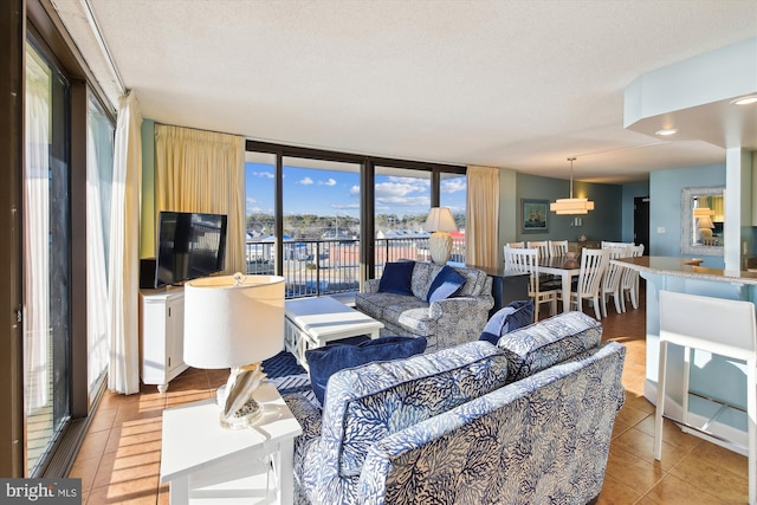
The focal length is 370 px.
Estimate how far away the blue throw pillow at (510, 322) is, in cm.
189.1
